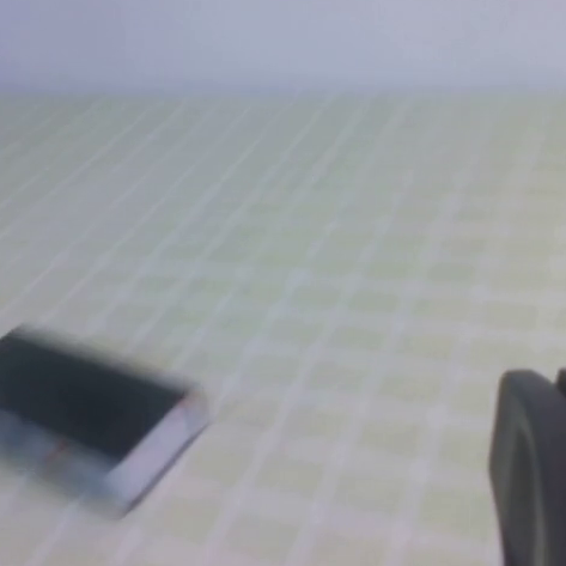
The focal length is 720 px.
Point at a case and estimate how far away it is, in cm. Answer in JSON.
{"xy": [77, 406], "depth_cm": 45.8}
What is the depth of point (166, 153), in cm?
83.0
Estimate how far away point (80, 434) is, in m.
0.441
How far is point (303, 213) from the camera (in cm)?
66.6
